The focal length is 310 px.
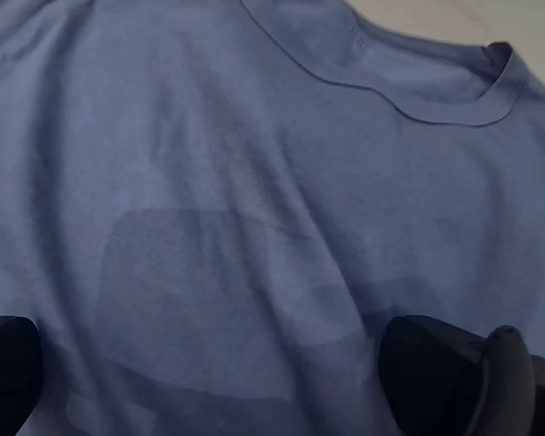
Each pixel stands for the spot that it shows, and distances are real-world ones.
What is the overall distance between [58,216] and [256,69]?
0.12 metres

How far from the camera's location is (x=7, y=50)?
12.9 centimetres

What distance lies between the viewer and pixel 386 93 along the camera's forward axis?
0.457ft

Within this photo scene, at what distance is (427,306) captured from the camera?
13.6 centimetres

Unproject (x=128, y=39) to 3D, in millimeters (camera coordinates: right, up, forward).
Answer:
(-79, 100, 141)

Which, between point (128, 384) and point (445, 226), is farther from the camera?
point (445, 226)

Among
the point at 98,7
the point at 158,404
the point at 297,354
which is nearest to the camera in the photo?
the point at 158,404

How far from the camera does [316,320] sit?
12.3 centimetres

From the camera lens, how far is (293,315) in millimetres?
123

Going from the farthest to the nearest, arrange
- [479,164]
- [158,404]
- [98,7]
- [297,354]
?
[98,7] → [479,164] → [297,354] → [158,404]

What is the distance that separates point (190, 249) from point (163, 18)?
13.1 cm

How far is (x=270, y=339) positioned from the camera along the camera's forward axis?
0.11 m

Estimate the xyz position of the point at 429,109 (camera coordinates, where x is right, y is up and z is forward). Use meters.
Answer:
(0.082, 0.052, 0.142)

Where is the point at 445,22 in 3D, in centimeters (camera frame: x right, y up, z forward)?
(15.1, 14.9, 19.8)

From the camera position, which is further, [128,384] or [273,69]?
[273,69]

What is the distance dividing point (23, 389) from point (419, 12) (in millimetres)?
333

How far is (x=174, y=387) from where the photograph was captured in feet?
0.27

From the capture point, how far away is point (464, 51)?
0.565 feet

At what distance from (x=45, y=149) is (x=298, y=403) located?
0.16 m

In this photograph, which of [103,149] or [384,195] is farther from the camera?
[384,195]

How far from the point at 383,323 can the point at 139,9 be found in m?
0.22

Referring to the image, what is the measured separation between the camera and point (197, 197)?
13.0cm

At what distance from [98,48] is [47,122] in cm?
5.9
